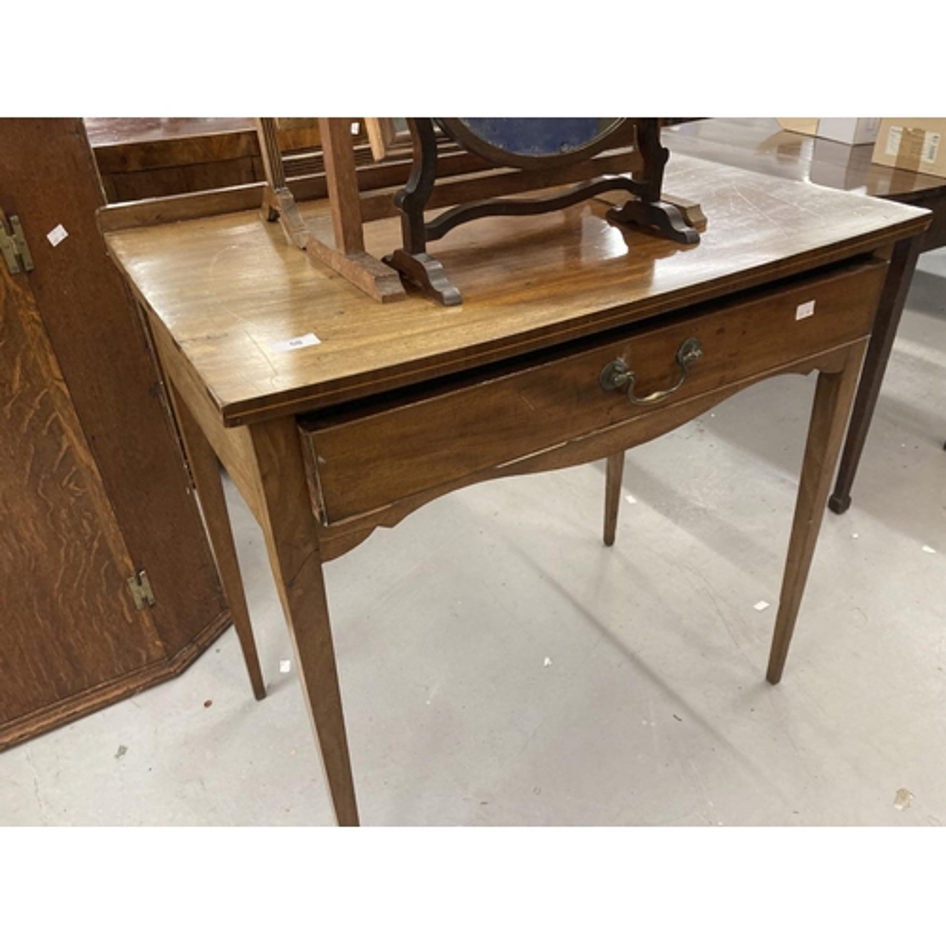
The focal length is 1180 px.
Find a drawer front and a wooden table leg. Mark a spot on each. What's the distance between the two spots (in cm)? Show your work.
Drawer front: at (574, 394), depth ≈ 139.8 cm
Wooden table leg: at (303, 596), depth ≈ 134.8 cm
Offset in the image plane ≈ 39.3 cm
Depth offset = 139.8 − 134.8 = 5.0 cm
Distance = √(offset in the image plane² + depth offset²) = √(39.3² + 5.0²) = 39.6 cm
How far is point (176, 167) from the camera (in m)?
2.039
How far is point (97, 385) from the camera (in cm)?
180.0
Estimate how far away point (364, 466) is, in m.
1.280
